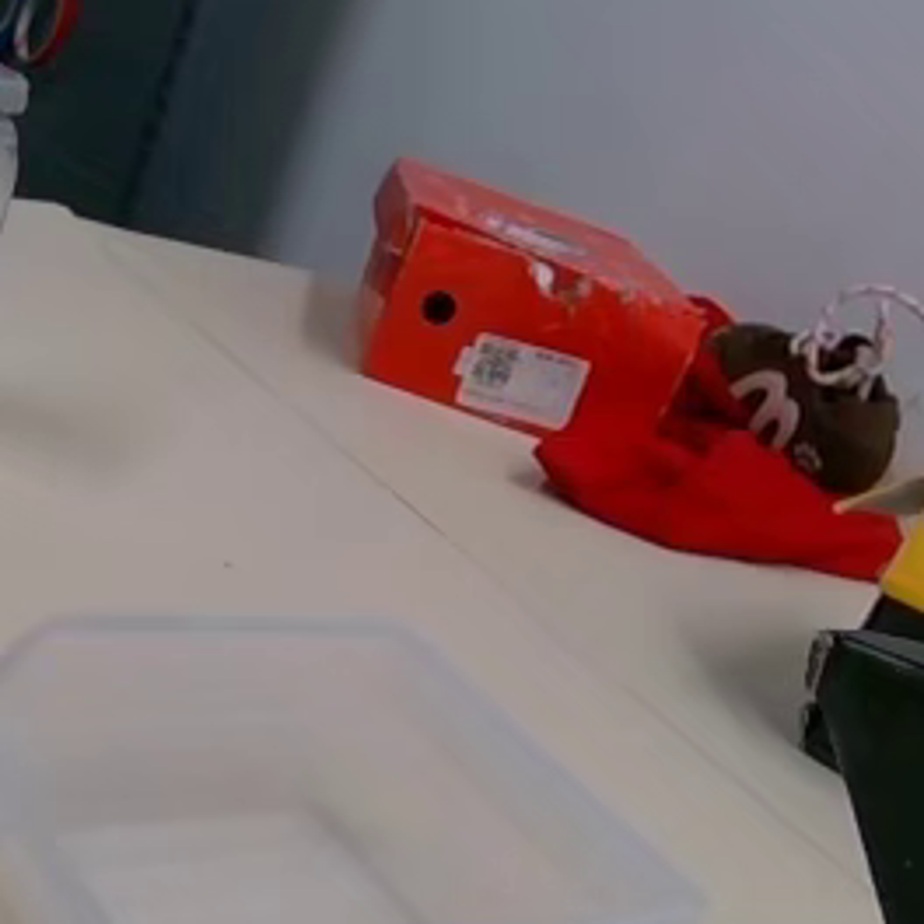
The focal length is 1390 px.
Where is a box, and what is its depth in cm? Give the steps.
Position in the image: (516, 316)
Edges: (373, 262), (683, 373)
Apparent size = √((683 − 373)² + (373 − 262)²) = 329 px
Physical size ≈ 16.9 cm
Distance from the camera = focal length × physical size / apparent size = 1390 × 16.9 / 329 = 71.4 cm
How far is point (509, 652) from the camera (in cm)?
45.6
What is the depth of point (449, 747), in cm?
31.5
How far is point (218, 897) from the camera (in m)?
0.28
